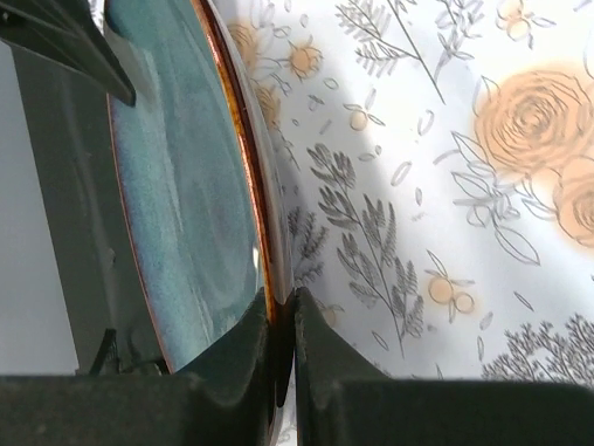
[INFO] estimated 3D distance, the dark teal plate at [182, 189] to pixel [158, 267] (centimetres): 6.2
[INFO] measured distance pixel [420, 194] to pixel [584, 9] (centimetres): 9.1
[INFO] distance from camera to the dark teal plate at [182, 189] (centimetres): 21.7
[INFO] farther one between pixel [158, 267] and pixel [584, 9]: pixel [158, 267]
[INFO] distance from camera to pixel [28, 162] (centimetres): 41.4
[INFO] pixel [249, 329] depth value (centimetres): 10.3
[INFO] pixel [420, 194] distance from viewpoint (centimetres): 20.8
[INFO] range pixel [28, 162] to pixel [249, 329] (centimetres): 39.7
